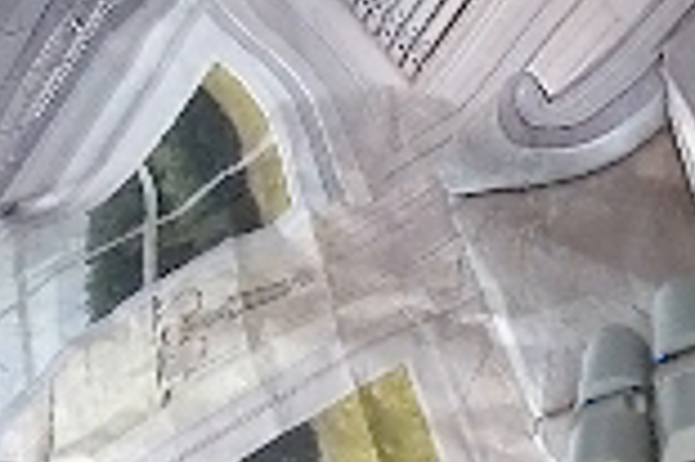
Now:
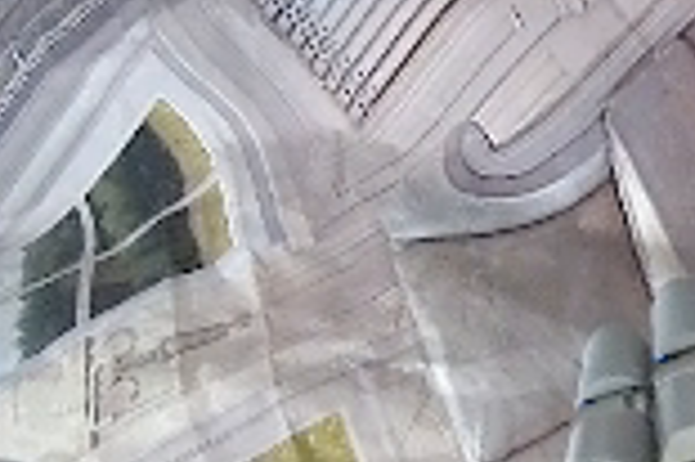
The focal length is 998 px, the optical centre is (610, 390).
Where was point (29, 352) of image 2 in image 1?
[97, 314]
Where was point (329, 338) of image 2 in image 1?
[391, 293]
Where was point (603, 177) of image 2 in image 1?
[660, 123]
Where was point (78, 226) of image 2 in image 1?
[139, 190]
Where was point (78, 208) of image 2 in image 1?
[138, 172]
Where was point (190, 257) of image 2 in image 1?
[250, 217]
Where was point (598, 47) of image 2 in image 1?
out of view
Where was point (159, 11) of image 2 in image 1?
out of view
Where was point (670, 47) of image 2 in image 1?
out of view
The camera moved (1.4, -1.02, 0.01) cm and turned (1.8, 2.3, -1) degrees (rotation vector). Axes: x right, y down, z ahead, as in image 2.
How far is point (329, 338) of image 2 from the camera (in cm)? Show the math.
In image 1: (391, 293)
Lens distortion: small, but non-square pixels can throw off triangulation
Estimated depth ≈ 68.2 cm
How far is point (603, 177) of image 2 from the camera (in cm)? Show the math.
In image 1: (660, 123)
Lens distortion: small, but non-square pixels can throw off triangulation
Estimated depth ≈ 69.9 cm
